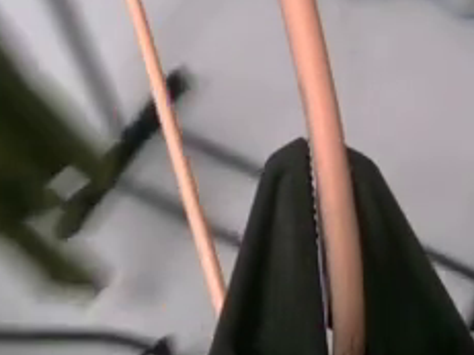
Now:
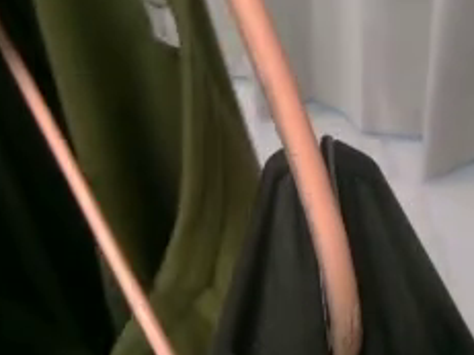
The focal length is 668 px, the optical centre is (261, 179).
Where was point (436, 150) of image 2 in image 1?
out of view
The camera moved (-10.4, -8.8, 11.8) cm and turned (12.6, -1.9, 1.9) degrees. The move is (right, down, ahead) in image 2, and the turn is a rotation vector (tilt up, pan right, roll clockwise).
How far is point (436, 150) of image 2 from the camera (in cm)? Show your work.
Same point in image 1: out of view, so can't triangulate
Depth by eye ≈ 133.7 cm
